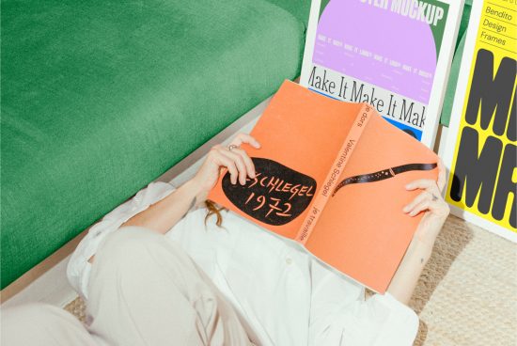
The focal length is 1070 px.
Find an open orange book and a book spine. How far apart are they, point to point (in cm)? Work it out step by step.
Open orange book: pixel (333, 182), depth ≈ 188.1 cm
Book spine: pixel (334, 173), depth ≈ 188.2 cm
Offset across the image ≈ 1.7 cm
Depth offset = 188.2 - 188.1 = 0.1 cm
Distance = sqrt(offset across the image^2 + depth offset^2) = sqrt(1.7^2 + 0.1^2) = 1.7 cm
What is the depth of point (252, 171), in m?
1.966
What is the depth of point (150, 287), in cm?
180.3
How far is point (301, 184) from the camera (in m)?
1.937
